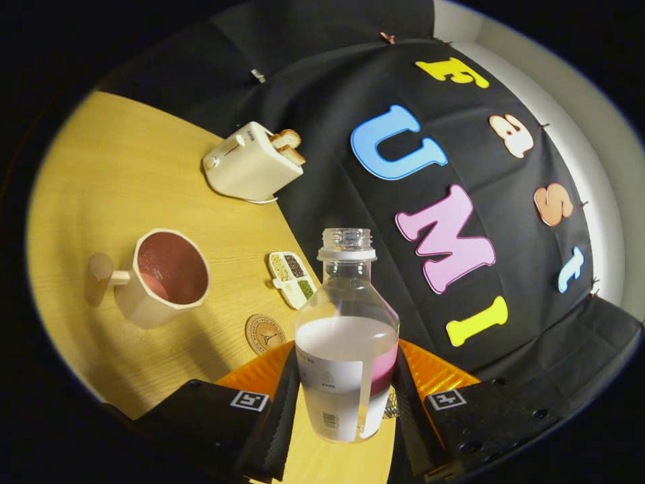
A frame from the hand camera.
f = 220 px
Question: Pixel (279, 91) further away than the bottle at (347, 349)? (Y/N)
Answer: Y.

Question: Pixel (252, 299) and pixel (502, 189): which is further from the camera? Use a full sentence.
Answer: Of pixel (252, 299) and pixel (502, 189), the more distant from the viewpoint is pixel (502, 189).

Question: How far is pixel (526, 333) from me, looking through this camera? Tell me briefly.
Answer: Pixel (526, 333) has a depth from the camera of 58.1 cm.

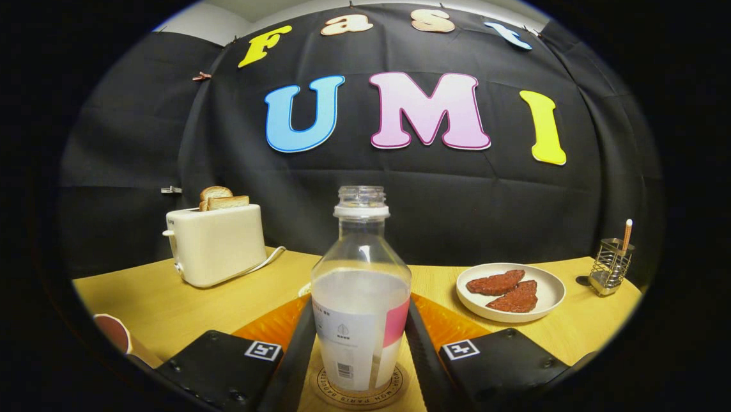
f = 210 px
Question: Pixel (469, 231) further away than the wooden table at (205, 304)? (Y/N)
Answer: Y.

Question: The orange mat at (454, 324) and pixel (431, 77): which is further from the camera? Use a full sentence.
Answer: Of the orange mat at (454, 324) and pixel (431, 77), the more distant from the viewpoint is pixel (431, 77).

Question: How far is the plate at (510, 292) from me, looking through this camera? Use a full sentence.
Answer: The plate at (510, 292) has a depth from the camera of 25.7 cm.

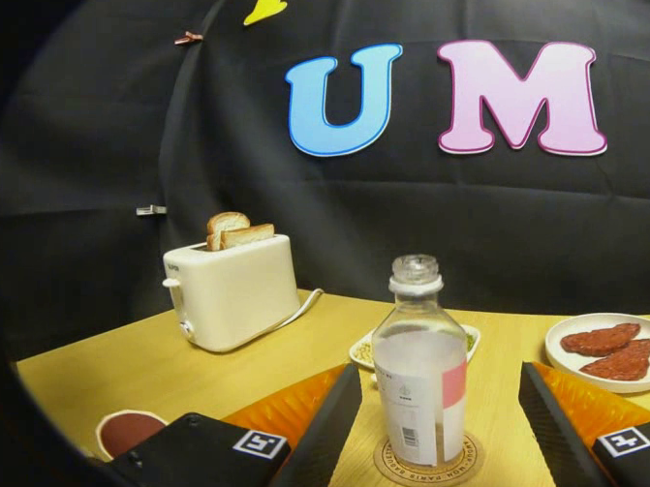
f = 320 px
Question: Pixel (246, 107) further away than pixel (611, 204)? (Y/N)
Answer: Y.

Question: The white plate at (617, 350) and the cream toaster at (232, 290): which is further from the camera? Use a full sentence.
Answer: Of the white plate at (617, 350) and the cream toaster at (232, 290), the more distant from the viewpoint is the cream toaster.

Question: How far is pixel (363, 428) from me, looking through this camera? Tell me briefly.
Answer: Pixel (363, 428) has a depth from the camera of 23.3 cm.

